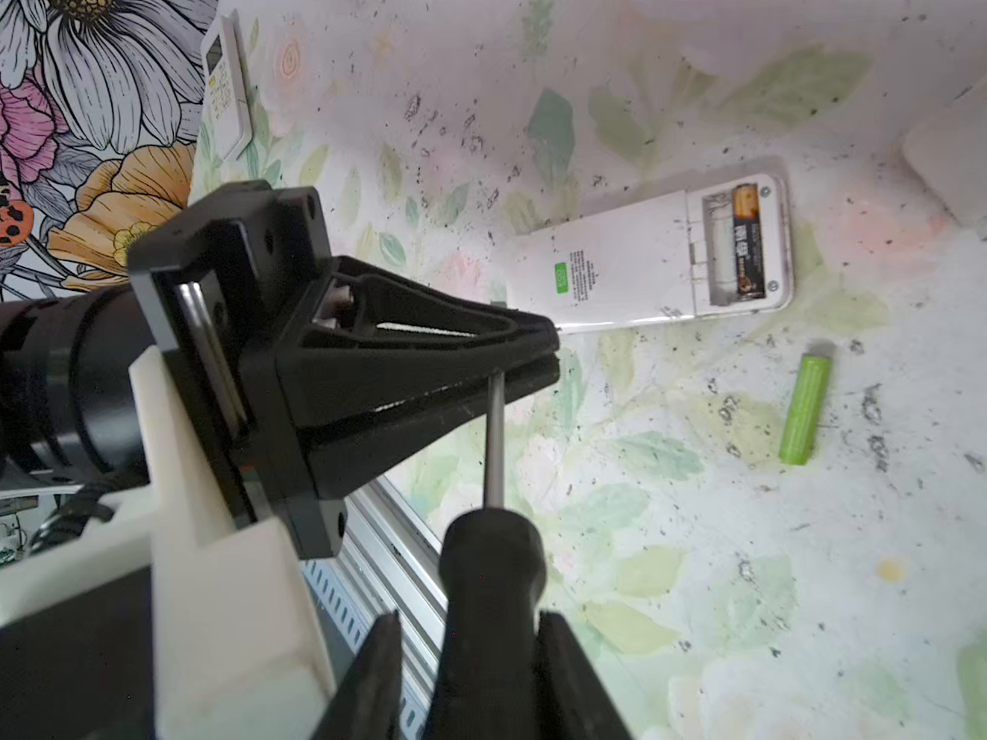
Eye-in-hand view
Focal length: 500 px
Q: If the robot picked up the white remote control, would it need to carry it left or right to reach the lime-green battery at (804,412)?
A: right
Q: Taking the black gold-ended battery at (745,242) as the starting point, is the lime-green battery at (804,412) up or down in the frame?
A: down
Q: To land on the white remote control, should the lime-green battery at (804,412) move up or down on screen?
A: up
Q: In the picture, do the jaws of the gripper sit to the left or to the right of the black gold-ended battery at (745,242)?
A: left
